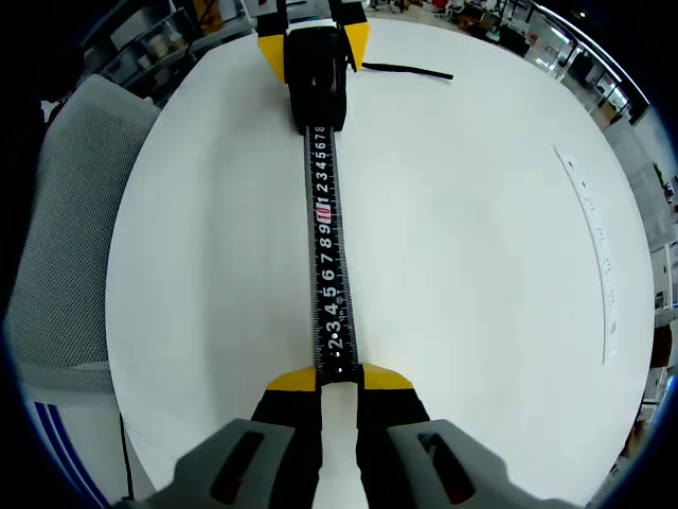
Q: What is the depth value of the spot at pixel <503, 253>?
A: 13.6 cm
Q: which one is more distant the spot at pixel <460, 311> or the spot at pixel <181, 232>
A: the spot at pixel <181, 232>
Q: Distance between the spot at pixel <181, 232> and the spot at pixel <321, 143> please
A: 13.6 cm
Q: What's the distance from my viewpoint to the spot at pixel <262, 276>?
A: 14.0 cm
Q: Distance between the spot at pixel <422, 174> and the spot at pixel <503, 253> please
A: 8.8 cm
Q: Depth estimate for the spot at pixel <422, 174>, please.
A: 15.3 cm
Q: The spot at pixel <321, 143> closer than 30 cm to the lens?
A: yes
